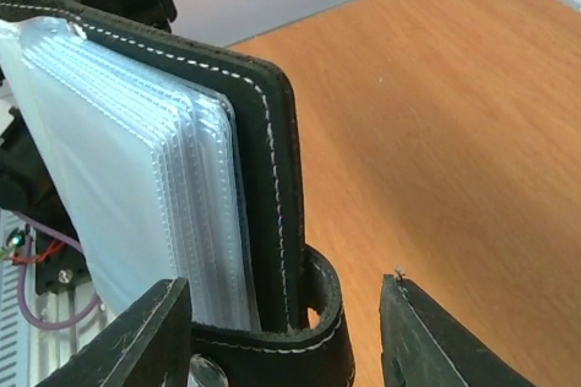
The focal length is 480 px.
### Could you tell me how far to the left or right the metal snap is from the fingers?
Left 1.6 centimetres

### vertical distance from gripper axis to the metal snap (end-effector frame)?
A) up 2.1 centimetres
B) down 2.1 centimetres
B

